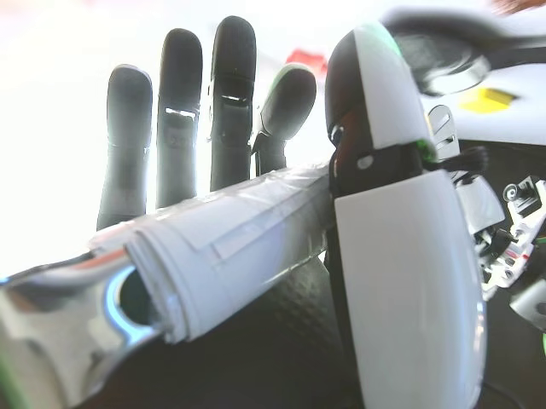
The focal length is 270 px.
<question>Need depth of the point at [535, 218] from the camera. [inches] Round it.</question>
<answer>Roughly 12in.</answer>
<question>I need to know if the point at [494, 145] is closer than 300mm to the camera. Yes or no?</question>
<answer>no</answer>
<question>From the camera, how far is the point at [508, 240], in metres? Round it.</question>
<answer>The point at [508, 240] sits about 0.30m away.</answer>
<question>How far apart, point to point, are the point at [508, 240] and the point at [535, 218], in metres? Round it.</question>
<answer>Straight line: 0.06m.</answer>
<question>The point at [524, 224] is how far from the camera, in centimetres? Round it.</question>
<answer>It's about 32cm away.</answer>
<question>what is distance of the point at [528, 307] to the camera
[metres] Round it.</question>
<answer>Approximately 0.27m.</answer>
